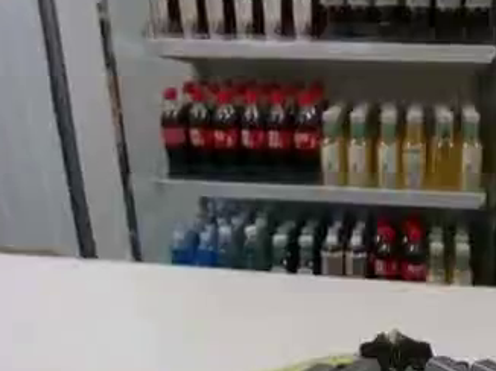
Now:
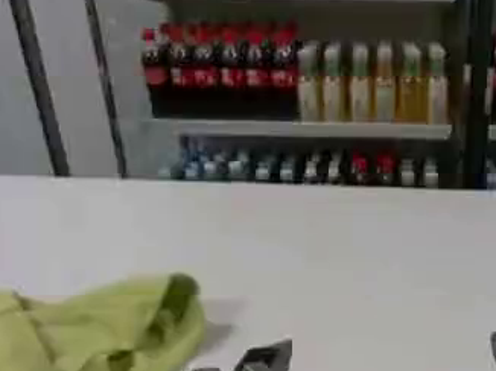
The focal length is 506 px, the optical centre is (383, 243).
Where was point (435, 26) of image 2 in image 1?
[471, 88]
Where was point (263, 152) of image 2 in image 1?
[283, 216]
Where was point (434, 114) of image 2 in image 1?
[467, 181]
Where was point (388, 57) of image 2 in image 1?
[418, 120]
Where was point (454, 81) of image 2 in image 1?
[489, 146]
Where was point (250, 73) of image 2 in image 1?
[271, 135]
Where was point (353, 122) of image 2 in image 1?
[380, 188]
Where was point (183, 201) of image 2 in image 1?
[163, 294]
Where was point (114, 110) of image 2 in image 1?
[128, 170]
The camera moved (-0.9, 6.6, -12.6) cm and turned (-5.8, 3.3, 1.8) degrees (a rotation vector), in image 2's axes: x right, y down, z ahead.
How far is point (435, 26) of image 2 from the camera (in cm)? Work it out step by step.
Match in image 1: (471, 88)
Lens distortion: small
Without the rotation = (471, 88) rotated by (5.8, -3.3, -1.8) degrees = (438, 29)
Shift in x = 438 - 435 = 3 px, too small to triangulate
Estimated depth ≈ 161.7 cm
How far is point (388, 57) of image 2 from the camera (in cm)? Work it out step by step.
Match in image 1: (418, 120)
Lens distortion: small
Without the rotation = (418, 120) rotated by (5.8, -3.3, -1.8) degrees = (385, 64)
Shift in y = 64 - 57 = 7 px, too small to triangulate
Estimated depth ≈ 136.0 cm
